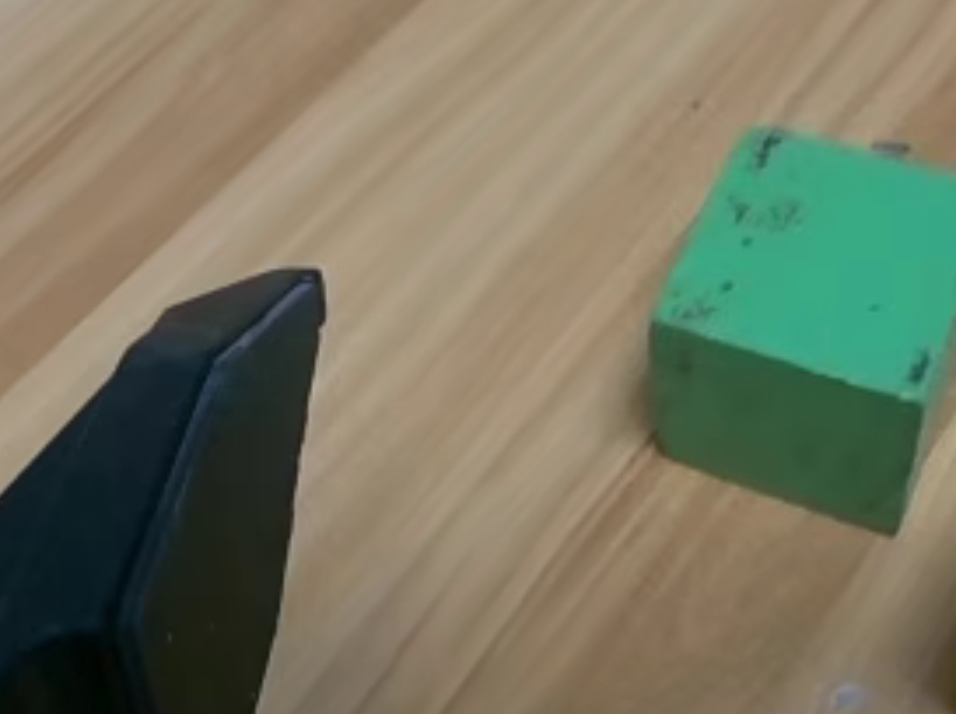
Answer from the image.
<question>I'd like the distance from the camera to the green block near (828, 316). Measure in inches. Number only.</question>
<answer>7.5</answer>
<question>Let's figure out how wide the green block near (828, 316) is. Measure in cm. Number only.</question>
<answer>4.1</answer>
